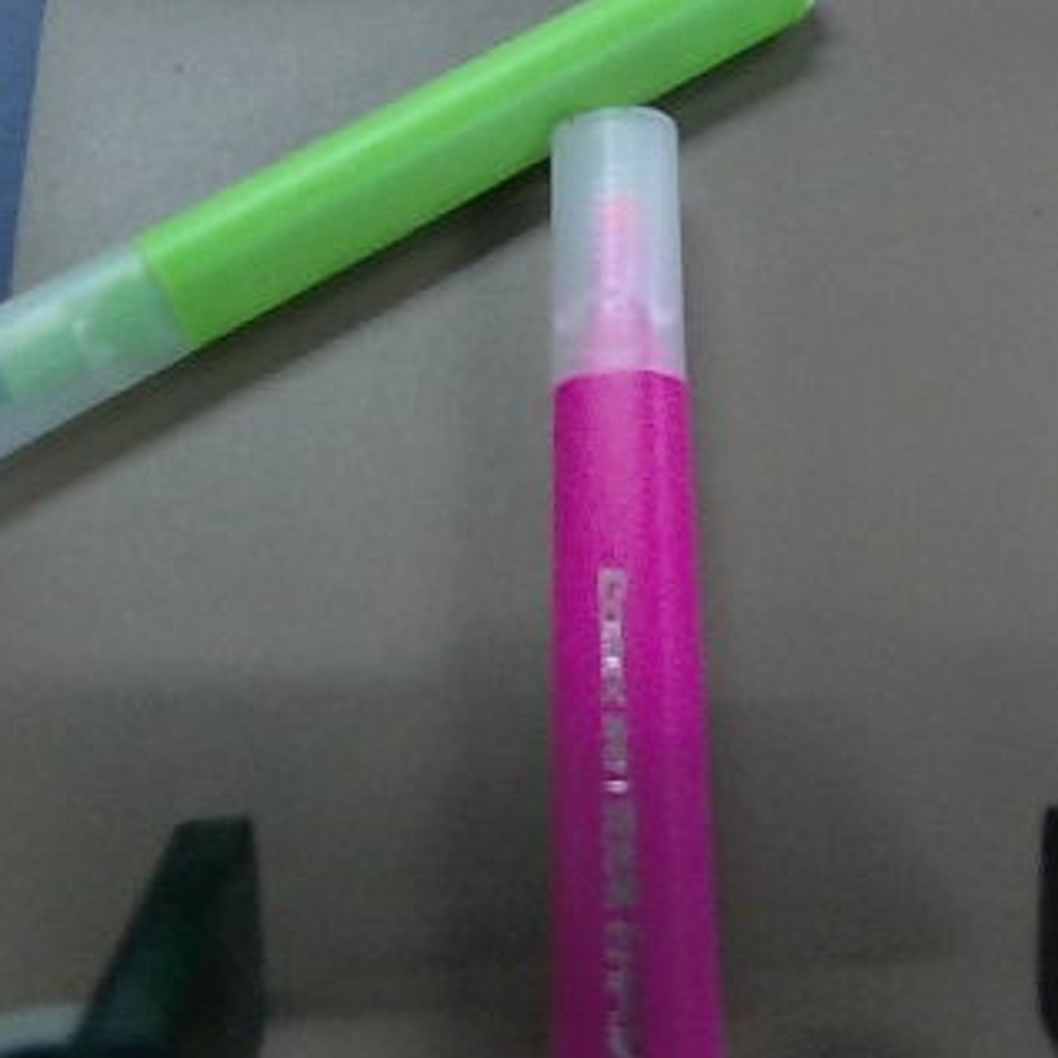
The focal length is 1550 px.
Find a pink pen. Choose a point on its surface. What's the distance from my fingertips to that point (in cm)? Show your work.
Where the fingertips would meet: at (641, 876), depth ~ 16.0 cm
Pink pen: at (635, 949), depth ~ 14.4 cm
Ahead = object depth - fingertip depth = 14.4 - 16.0 = -1.6 cm
Right of the fingertips ~ -0.2 cm
Down from the fingertips ~ 0.1 cm
Distance = sqrt(ahead**2 + right**2 + down**2) = sqrt((-1.6)**2 + (-0.2)**2 + 0.1**2) = 1.6 cm
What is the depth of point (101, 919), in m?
0.157
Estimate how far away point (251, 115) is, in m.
0.204
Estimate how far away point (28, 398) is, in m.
0.173
